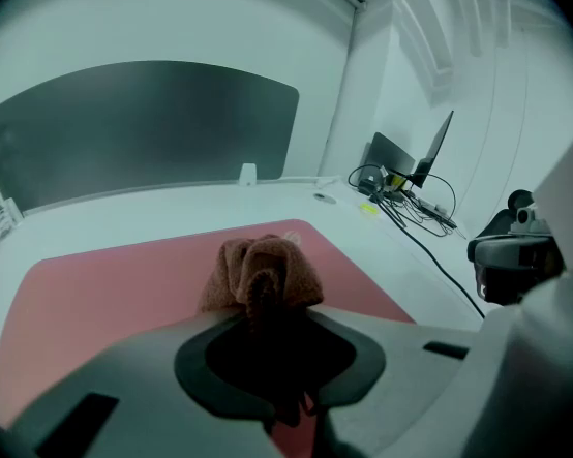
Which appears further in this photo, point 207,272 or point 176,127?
point 176,127

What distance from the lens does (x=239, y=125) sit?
28.3 centimetres

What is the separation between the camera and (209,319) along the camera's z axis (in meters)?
0.070

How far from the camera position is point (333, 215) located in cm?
34.3

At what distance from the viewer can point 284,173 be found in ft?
2.430

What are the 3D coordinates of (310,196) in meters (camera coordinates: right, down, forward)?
(0.065, -0.085, 0.410)

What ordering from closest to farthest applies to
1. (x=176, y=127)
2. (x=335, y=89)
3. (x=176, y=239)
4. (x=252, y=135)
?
(x=176, y=239), (x=176, y=127), (x=252, y=135), (x=335, y=89)

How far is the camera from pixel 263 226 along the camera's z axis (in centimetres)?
24.1

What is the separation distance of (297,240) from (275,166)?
24.7 cm

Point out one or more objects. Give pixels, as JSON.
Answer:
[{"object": "cloth", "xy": [261, 271]}, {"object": "dark panel", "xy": [142, 120]}]

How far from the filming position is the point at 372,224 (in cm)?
35.4

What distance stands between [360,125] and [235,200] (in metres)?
0.698

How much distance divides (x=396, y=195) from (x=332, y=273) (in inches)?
26.56

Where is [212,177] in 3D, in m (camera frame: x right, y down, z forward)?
(-0.164, -0.116, 0.318)

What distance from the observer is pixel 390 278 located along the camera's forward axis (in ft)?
0.676

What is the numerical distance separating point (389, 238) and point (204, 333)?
37.1 cm

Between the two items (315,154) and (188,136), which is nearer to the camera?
(188,136)

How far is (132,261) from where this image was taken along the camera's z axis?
13.0 centimetres
